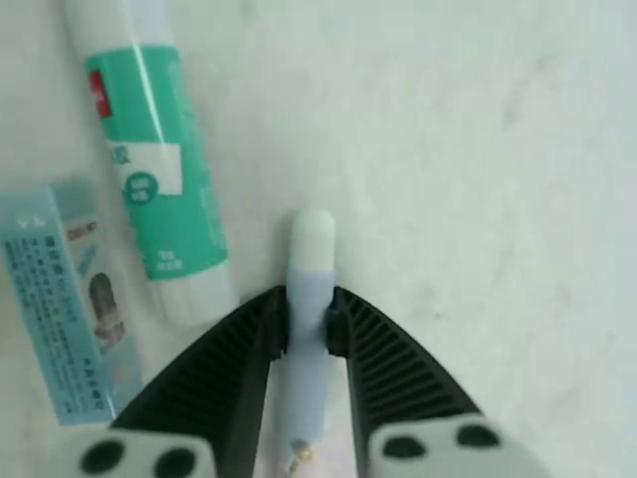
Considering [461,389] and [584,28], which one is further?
[584,28]

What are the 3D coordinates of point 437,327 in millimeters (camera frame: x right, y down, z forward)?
(40, 32, 163)

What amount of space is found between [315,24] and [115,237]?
0.091 meters

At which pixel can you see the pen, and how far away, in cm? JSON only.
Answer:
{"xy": [304, 288], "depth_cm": 13.3}

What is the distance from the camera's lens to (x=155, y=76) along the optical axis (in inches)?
4.58

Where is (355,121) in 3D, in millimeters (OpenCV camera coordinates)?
(9, -37, 143)

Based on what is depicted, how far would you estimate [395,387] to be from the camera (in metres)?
0.093

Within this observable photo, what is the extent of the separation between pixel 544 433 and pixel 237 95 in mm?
171

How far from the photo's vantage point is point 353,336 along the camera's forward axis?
0.374 feet

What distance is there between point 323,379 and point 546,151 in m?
0.105

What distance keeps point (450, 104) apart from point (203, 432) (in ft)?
0.384

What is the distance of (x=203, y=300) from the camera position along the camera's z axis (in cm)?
13.4

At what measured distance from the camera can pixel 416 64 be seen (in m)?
0.139

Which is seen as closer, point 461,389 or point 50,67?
point 461,389

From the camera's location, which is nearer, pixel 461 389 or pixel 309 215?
pixel 461 389

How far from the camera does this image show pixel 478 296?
0.161m

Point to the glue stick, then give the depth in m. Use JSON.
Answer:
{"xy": [159, 160], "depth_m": 0.120}

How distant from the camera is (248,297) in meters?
0.154

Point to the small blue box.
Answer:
(68,299)

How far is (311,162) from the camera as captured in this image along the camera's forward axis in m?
0.145
